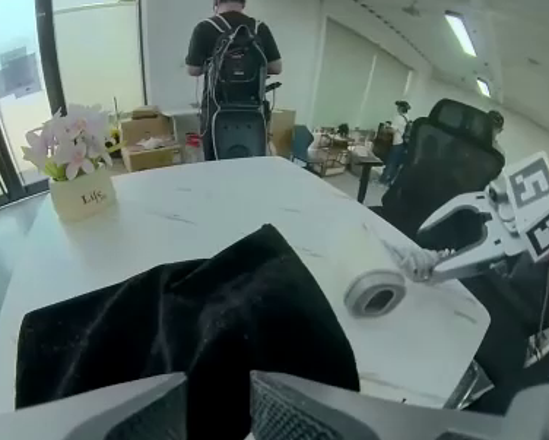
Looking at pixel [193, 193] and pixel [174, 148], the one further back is pixel [174, 148].
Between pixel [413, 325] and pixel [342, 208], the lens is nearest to pixel [413, 325].
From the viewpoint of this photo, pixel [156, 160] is 1746 mm away.
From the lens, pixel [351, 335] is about 232 mm away.
